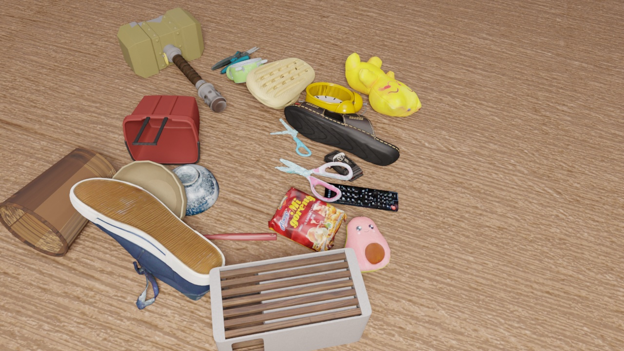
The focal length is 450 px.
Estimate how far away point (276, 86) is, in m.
1.019
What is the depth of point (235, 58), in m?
1.145
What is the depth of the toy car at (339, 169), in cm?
94.1
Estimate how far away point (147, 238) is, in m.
0.704
